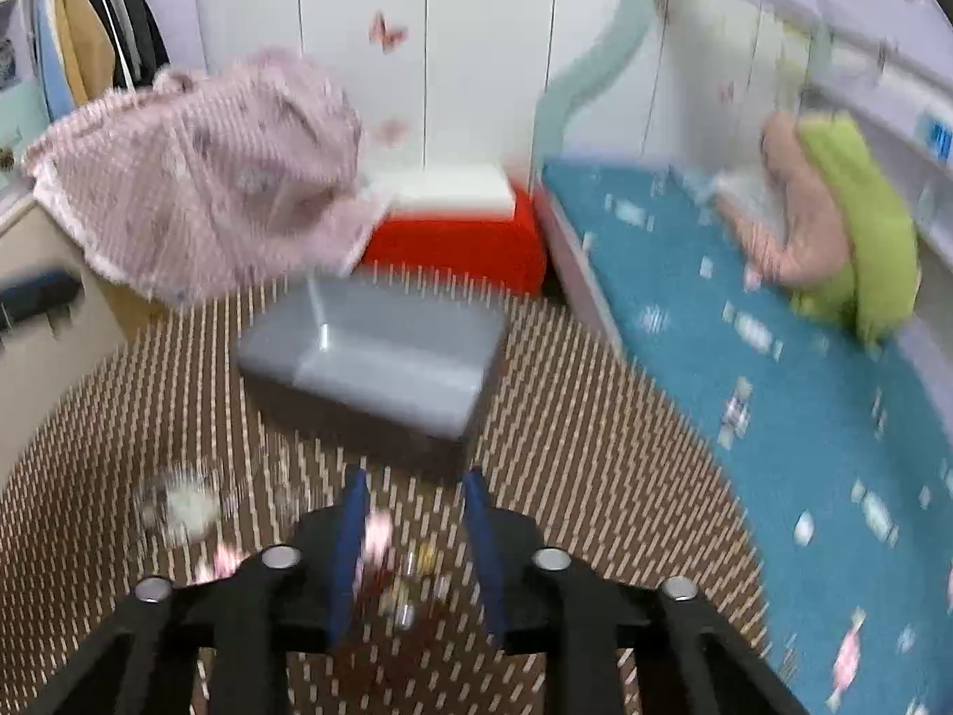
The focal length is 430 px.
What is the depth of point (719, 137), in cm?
112.8
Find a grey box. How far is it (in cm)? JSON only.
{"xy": [384, 372], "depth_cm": 30.3}
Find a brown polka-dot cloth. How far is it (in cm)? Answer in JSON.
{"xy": [581, 444], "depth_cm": 25.8}
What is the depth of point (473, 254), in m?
1.250
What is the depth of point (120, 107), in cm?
71.5
